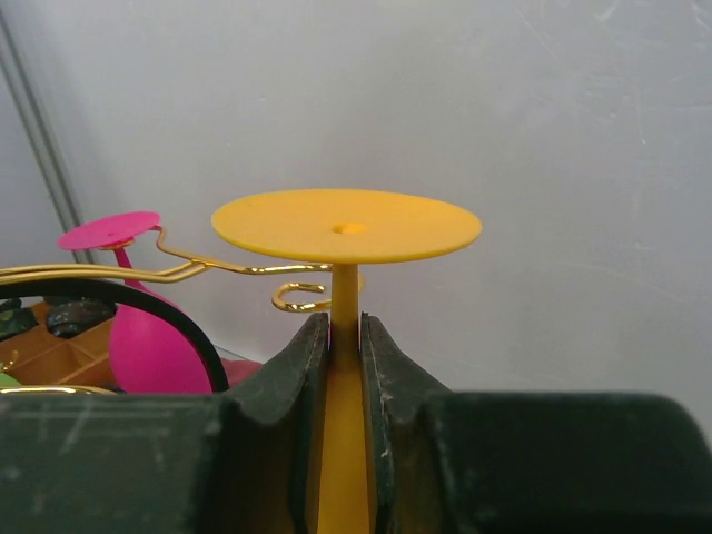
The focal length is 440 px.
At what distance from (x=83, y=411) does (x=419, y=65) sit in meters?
0.344

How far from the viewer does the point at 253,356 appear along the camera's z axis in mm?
611

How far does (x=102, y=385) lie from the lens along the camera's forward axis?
0.548 meters

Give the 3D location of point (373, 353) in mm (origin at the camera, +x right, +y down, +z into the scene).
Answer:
(6, 20, 106)

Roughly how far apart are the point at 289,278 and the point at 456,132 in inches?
10.18

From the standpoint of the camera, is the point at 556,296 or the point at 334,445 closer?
the point at 334,445

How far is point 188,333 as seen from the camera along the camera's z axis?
0.282m

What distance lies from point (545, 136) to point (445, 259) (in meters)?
0.127

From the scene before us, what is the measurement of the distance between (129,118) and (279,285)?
29.5 centimetres

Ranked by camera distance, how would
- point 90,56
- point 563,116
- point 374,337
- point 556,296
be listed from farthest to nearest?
point 90,56 → point 556,296 → point 563,116 → point 374,337

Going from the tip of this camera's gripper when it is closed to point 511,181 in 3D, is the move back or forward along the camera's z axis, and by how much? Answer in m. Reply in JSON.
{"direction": "forward", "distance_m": 0.172}

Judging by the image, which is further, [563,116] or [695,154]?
[563,116]

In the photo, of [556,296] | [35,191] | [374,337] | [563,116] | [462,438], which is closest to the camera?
[462,438]

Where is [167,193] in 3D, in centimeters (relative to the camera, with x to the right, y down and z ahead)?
(-24.1, -10.5, 57.6)

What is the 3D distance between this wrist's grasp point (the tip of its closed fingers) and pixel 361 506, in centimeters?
5.6

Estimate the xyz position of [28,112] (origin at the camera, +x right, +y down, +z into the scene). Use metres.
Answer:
(-0.492, -0.243, 0.661)

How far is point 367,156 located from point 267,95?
122 millimetres

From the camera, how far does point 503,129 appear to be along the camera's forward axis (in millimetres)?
310

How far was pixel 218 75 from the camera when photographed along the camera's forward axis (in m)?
0.444

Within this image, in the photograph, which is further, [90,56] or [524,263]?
[90,56]

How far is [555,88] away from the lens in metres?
0.282

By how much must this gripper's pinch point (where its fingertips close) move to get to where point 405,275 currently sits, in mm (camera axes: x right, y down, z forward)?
(54, -15, 261)

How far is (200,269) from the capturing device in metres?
0.273

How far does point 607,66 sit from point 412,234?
0.235 meters

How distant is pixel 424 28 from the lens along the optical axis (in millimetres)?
314

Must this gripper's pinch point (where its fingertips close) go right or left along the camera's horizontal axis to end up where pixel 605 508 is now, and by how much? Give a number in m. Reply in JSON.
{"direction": "right", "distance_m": 0.019}

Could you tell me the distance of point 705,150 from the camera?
25.1 cm
